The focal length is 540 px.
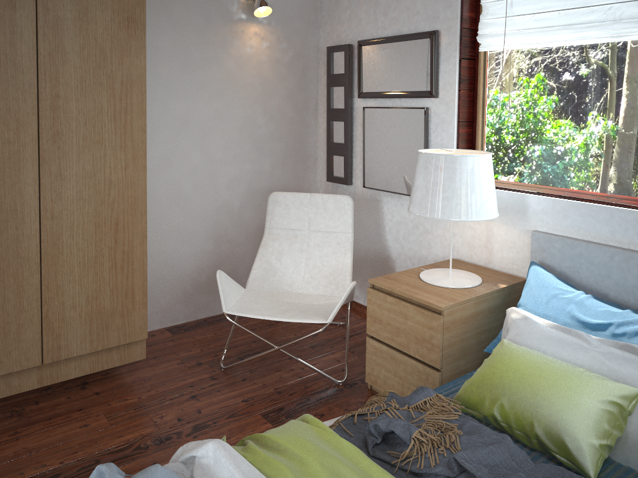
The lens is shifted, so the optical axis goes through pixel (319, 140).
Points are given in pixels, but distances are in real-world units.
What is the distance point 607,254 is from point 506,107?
0.87 meters

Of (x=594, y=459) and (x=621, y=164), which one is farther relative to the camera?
(x=621, y=164)

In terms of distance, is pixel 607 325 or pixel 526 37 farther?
pixel 526 37

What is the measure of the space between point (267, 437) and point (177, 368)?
136 cm

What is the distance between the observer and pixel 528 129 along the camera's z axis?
267 centimetres

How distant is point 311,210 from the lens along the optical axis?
3.11 m

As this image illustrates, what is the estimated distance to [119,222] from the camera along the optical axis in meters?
2.38

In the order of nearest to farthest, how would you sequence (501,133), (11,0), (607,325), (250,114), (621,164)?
(607,325), (11,0), (621,164), (501,133), (250,114)

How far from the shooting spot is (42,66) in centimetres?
216

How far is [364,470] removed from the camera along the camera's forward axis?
1.38m

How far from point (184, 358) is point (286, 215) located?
92 centimetres

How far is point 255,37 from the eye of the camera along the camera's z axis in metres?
3.43

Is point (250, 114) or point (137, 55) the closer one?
point (137, 55)

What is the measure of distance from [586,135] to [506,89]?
0.47 m

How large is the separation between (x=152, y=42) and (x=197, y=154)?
69 cm

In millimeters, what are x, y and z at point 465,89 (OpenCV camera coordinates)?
(773, -270, 2862)

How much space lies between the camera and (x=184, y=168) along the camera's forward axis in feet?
10.5

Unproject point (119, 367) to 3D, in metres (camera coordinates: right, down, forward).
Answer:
(-0.98, 1.12, 2.68)

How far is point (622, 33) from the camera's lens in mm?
2273

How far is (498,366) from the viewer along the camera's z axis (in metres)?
1.77

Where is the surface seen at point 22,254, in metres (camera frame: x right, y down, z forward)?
(-1.18, 0.45, 2.15)

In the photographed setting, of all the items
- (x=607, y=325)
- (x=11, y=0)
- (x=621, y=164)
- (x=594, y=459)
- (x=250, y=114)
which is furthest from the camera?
(x=250, y=114)

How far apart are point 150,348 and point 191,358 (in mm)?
272
